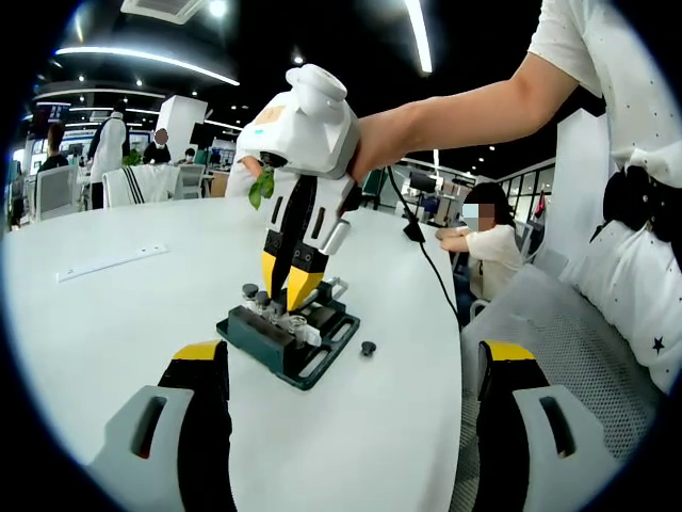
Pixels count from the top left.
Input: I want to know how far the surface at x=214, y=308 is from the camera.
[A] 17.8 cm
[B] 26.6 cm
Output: B
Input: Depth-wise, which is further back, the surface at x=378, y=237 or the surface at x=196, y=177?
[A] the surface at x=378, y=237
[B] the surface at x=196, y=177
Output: B
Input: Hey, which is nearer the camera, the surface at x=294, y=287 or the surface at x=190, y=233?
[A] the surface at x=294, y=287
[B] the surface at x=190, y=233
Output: A
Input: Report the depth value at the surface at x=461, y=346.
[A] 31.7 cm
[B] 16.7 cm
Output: A
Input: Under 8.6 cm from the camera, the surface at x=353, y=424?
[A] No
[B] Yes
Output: A
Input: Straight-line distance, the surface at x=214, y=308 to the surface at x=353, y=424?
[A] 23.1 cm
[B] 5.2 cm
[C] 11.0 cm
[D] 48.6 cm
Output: A
